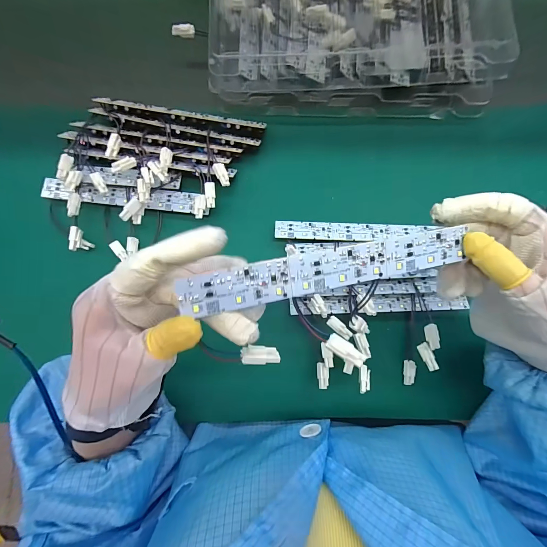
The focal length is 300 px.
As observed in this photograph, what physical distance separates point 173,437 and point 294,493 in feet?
0.541

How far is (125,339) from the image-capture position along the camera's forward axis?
0.538ft

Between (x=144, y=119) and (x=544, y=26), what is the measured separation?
2.710 ft

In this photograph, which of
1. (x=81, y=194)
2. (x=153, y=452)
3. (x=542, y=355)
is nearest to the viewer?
(x=542, y=355)

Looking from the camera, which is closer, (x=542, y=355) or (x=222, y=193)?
(x=542, y=355)

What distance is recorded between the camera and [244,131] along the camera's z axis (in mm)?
342

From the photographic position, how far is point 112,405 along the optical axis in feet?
0.575

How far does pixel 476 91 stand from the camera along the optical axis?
0.348 meters

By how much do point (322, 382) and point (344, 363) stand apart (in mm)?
30

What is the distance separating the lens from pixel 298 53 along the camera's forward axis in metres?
0.341

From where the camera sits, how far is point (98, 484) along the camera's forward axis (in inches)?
8.12

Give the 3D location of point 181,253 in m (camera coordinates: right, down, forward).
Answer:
(-0.044, -0.009, 0.141)

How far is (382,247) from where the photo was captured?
18.7 cm

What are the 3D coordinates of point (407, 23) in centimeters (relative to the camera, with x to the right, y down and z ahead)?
(14.9, -27.8, 33.2)

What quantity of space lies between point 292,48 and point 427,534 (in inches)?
17.67

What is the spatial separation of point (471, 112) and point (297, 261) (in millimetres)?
335

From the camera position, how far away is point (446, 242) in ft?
0.651

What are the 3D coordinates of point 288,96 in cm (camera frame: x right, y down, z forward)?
(1.7, -20.5, 34.4)

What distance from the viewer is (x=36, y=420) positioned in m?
0.240

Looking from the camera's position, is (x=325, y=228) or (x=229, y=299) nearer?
(x=229, y=299)

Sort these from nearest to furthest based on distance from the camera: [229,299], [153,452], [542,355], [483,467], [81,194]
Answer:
[229,299], [542,355], [153,452], [483,467], [81,194]

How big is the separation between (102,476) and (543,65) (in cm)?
99.7

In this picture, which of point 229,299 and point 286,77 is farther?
point 286,77
